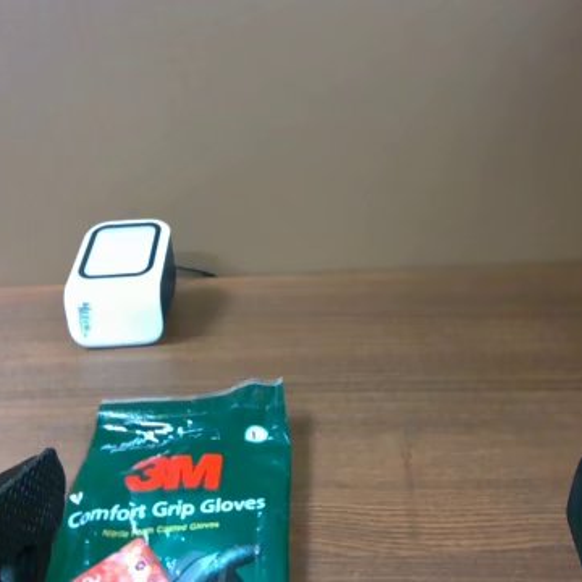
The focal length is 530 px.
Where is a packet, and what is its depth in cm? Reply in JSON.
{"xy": [177, 516], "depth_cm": 29.2}
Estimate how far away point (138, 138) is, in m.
0.566
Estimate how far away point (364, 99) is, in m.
0.551
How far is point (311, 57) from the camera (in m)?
0.533
